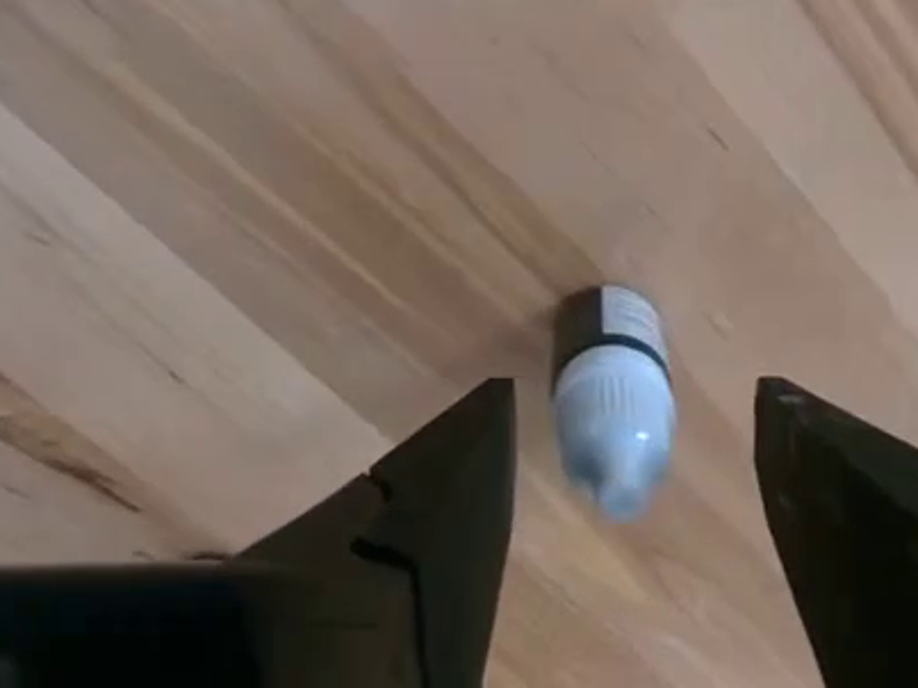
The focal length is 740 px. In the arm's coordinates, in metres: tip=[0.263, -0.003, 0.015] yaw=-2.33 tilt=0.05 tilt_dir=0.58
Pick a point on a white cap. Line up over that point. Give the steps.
White cap: at (613, 390)
Where the gripper would land: (641, 407)
Gap right in the picture ≈ -0.004 m
Gap up in the picture ≈ 0.006 m
Picture right, in the arm's axes = (cos(yaw), sin(yaw)) = (cos(-2.33), sin(-2.33)) = (-0.688, -0.725)
Picture up, in the arm's axes = (-sin(yaw), cos(yaw)) = (0.725, -0.688)
Move = gap right · picture right + gap up · picture up = -0.004 · (-0.688, -0.725) + 0.006 · (0.725, -0.688) = (0.007, -0.001) m
Goal = tip + move = (0.263, -0.003) + (0.007, -0.001) = (0.270, -0.004) m
Distance to move = √(0.007² + (-0.001)²) = 0.007 m
Lined up to begin with (within 0.02 m)? 0.007 < 0.02, so yes
